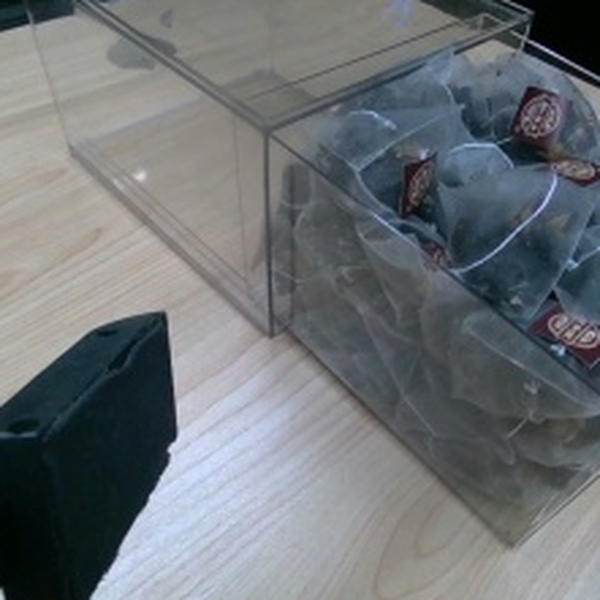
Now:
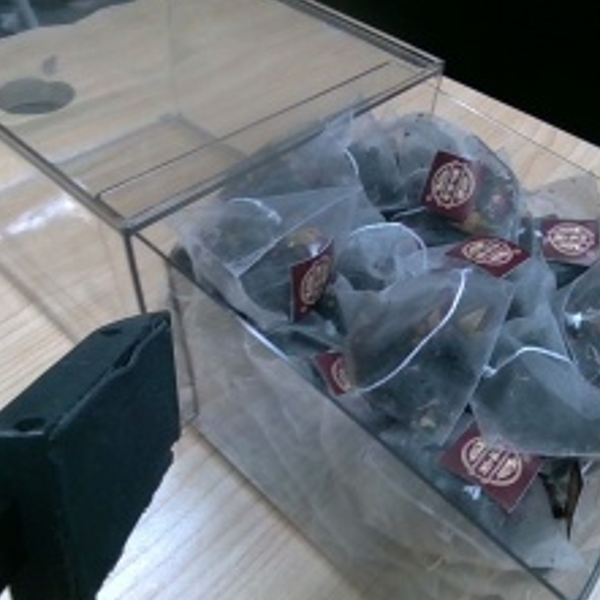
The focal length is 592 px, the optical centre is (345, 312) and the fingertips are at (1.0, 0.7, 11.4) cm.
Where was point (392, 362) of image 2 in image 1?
[488, 248]
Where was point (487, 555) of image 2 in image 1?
[573, 399]
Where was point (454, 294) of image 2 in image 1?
[544, 197]
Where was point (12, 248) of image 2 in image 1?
[129, 176]
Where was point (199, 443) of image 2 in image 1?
[294, 347]
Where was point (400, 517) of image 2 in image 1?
[490, 377]
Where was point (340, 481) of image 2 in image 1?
[433, 362]
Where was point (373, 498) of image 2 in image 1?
[465, 365]
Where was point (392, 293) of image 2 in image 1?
[490, 192]
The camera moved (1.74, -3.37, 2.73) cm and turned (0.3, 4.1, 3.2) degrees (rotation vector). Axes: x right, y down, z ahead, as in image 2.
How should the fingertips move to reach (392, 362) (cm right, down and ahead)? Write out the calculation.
Match in image 1: (488, 248)
Lens distortion: small
Corrected for the turn = (488, 248) rotated by (-0.3, -4.1, -3.2) degrees = (440, 245)
Shift in y = 245 - 362 = -117 px
Pixels from centre = 245 - 312 = -67 px
Depth = (focal length × move down - pixels from centre × move ahead) / shift = (592 × (-3.37) - (-67) × 2.73) / (-117) = (-1995.04 - (-182.91)) / (-117) = -1812.13 / (-117) = 15.5 cm
Right of the camera = (x - centre x) × depth / focal length = (392 - 345) × 15.5 / 592 = 1.2 cm
Down from the camera = (y - centre y) × depth / focal length = (362 - 312) × 15.5 / 592 = 1.3 cm
Offset = (right, down, depth) - fingertips = (1.2, 1.3, 15.5) - (1.0, 0.7, 11.4) = (0.2, 0.6, 4.1) cm
If I closed now, would that point be between the fingertips? no
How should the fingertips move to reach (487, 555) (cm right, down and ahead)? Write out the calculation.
Match in image 1: (573, 399)
Lens distortion: small
Corrected for the turn = (573, 399) rotated by (-0.3, -4.1, -3.2) degrees = (530, 389)
Shift in y = 389 - 555 = -166 px
Pixels from centre = 389 - 312 = 77 px
Depth = (focal length × move down - pixels from centre × move ahead) / shift = (592 × (-3.37) - 77 × 2.73) / (-166) = (-1995.04 - 210.21) / (-166) = -2205.25 / (-166) = 13.3 cm
Right of the camera = (x - centre x) × depth / focal length = (487 - 345) × 13.3 / 592 = 3.2 cm
Down from the camera = (y - centre y) × depth / focal length = (555 - 312) × 13.3 / 592 = 5.5 cm
Offset = (right, down, depth) - fingertips = (3.2, 5.5, 13.3) - (1.0, 0.7, 11.4) = (2.2, 4.8, 1.9) cm
If I closed now, would that point be between the fingertips? no
